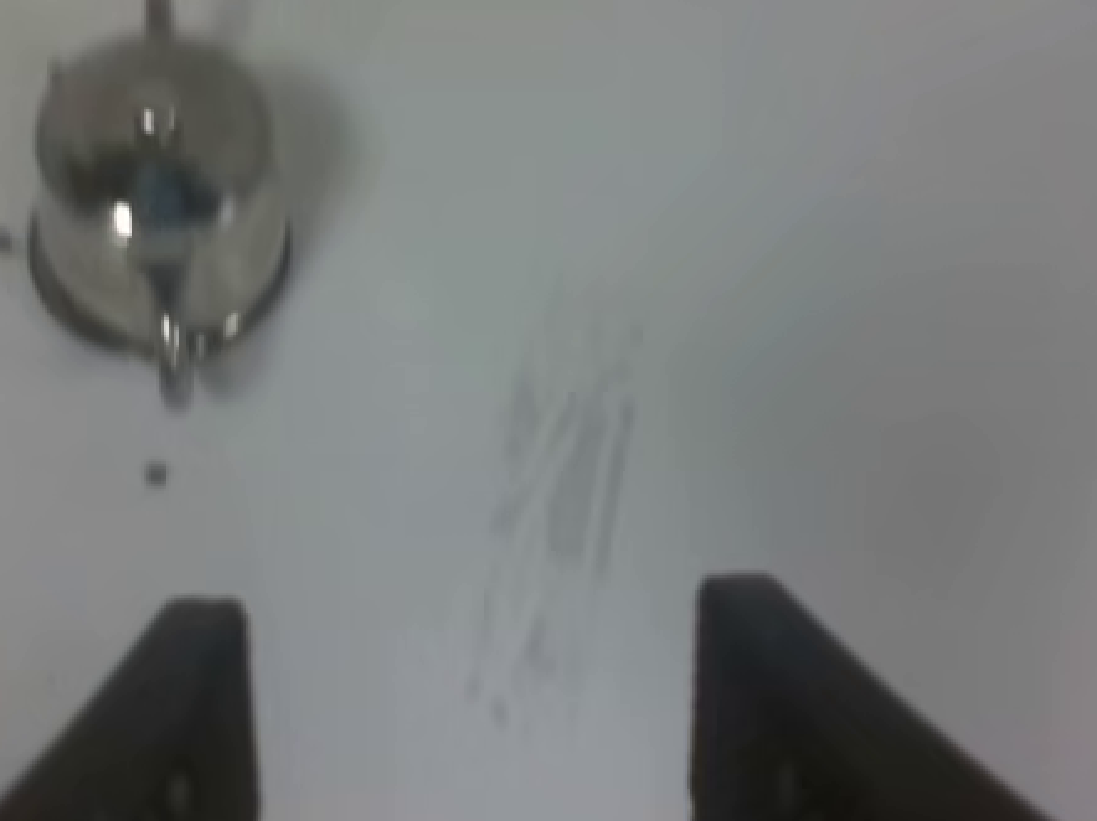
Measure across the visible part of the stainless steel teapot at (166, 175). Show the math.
Real span ≈ 10.8 cm
Opposite edges: (60, 316), (245, 73)
Span in the image = √((245 − 60)² + (316 − 73)²) = 305 px
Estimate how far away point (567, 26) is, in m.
0.63
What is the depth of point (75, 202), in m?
0.46
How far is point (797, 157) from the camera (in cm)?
61.8
